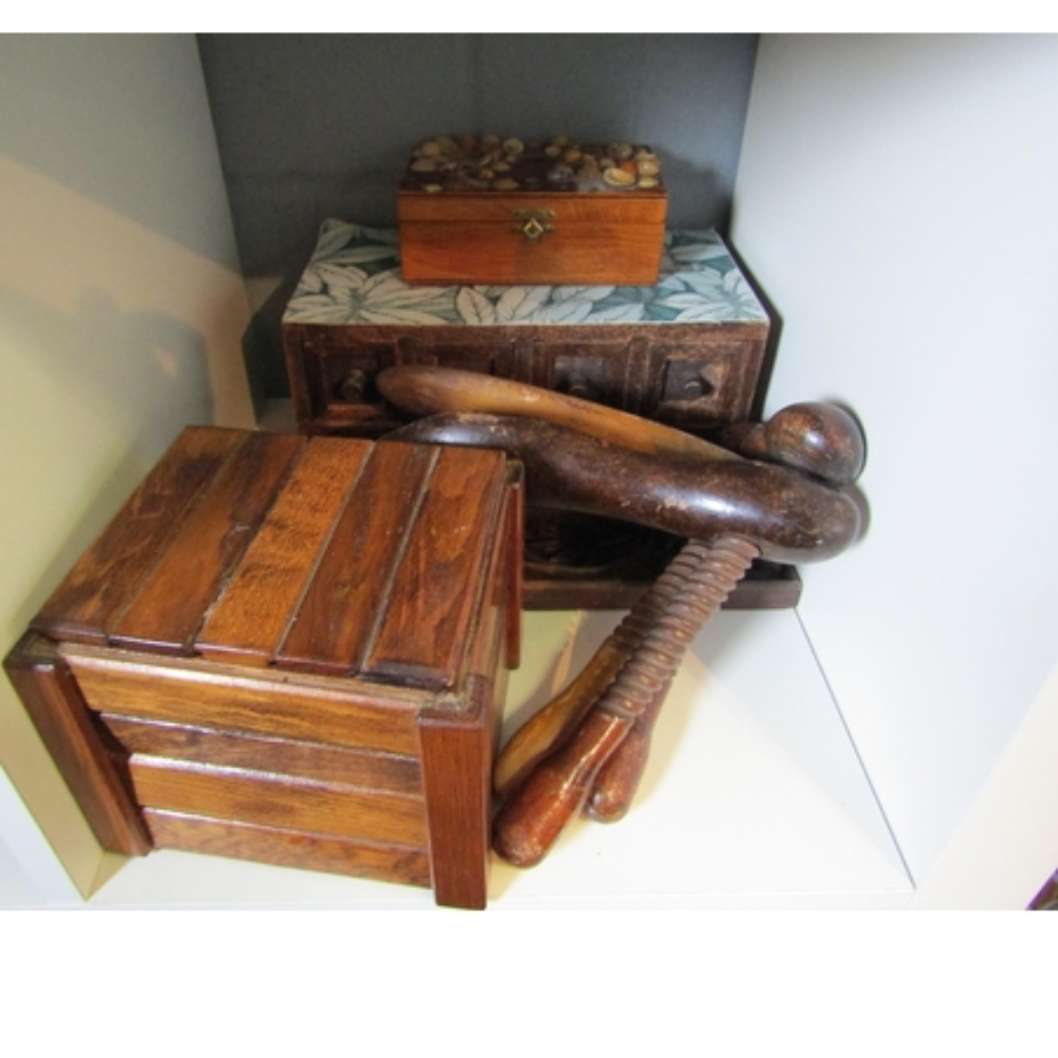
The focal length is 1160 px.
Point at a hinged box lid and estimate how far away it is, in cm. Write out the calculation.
Position in the image: (296, 558)
Endpoints: (66, 576), (497, 544)
Apparent size = sqrt((497 - 66)^2 + (576 - 544)^2) = 432 px
Physical size ≈ 18.9 cm
Depth = focal length * physical size / apparent size = 1160 * 18.9 / 432 = 50.8 cm
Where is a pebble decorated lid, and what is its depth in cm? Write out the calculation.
Position in the image: (530, 167)
Endpoints: (408, 165), (658, 169)
Apparent size = sqrt((658 - 408)^2 + (169 - 165)^2) = 250 px
Physical size ≈ 14.7 cm
Depth = focal length * physical size / apparent size = 1160 * 14.7 / 250 = 68.2 cm
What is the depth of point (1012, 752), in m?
0.476
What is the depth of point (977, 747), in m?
0.492
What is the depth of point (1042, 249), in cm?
45.2
